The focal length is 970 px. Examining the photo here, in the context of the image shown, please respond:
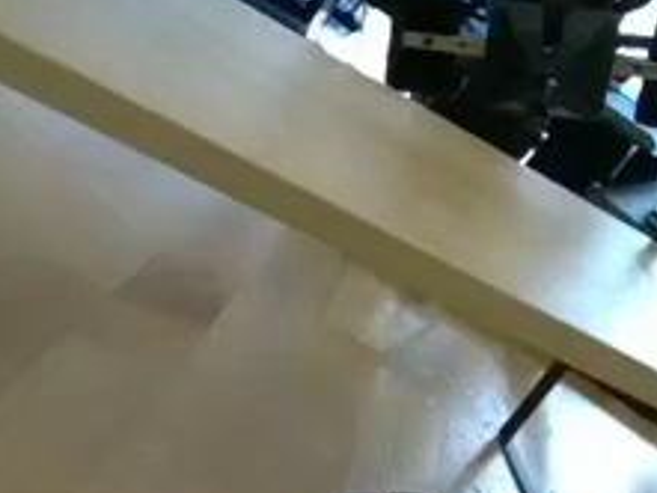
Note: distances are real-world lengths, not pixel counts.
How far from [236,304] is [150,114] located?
29.5 centimetres

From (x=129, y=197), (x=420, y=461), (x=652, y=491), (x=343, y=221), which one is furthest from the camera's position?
(x=652, y=491)

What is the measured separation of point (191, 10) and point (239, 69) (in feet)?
0.183

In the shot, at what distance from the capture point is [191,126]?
0.842 feet

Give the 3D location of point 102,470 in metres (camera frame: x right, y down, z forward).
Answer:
(-0.086, 0.085, 0.355)

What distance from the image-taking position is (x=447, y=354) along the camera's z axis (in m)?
0.661

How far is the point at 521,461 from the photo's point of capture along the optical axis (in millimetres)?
580

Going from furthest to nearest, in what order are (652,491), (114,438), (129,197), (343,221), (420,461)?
(652,491) > (129,197) > (420,461) > (114,438) > (343,221)

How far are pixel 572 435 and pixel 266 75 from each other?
1.370 ft

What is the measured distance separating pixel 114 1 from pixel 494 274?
15.3cm

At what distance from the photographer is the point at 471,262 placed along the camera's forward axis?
0.937ft

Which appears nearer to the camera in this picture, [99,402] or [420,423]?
[99,402]

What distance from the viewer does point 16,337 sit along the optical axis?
1.303 feet

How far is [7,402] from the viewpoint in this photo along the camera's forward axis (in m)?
0.358

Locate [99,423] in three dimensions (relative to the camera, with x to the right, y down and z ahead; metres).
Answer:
(-0.092, 0.071, 0.379)

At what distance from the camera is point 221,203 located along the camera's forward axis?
65.8 centimetres

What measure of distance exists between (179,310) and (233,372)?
0.047 m

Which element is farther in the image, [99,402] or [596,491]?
[596,491]

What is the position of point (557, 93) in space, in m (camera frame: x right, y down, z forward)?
(0.133, -0.088, 0.585)

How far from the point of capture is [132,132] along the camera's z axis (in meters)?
0.251

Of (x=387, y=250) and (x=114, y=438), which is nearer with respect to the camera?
(x=387, y=250)

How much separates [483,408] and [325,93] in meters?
0.302

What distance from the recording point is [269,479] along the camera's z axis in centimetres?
41.4
